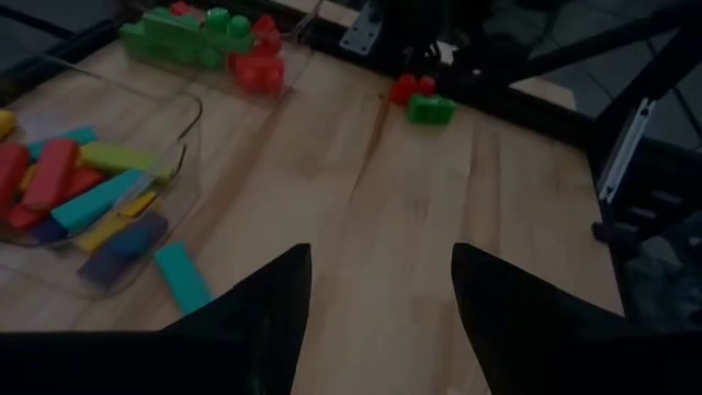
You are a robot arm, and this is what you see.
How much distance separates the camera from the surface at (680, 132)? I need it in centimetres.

That's 244.9 centimetres.

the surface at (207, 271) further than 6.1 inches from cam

yes

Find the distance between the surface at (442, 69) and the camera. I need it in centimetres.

I'd say 59.3 centimetres.

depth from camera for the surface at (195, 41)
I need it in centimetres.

I'd say 45.6 centimetres.

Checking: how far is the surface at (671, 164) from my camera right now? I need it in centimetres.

Depth: 59.1 centimetres.

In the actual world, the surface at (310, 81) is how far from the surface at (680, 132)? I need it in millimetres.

Around 3041 millimetres.

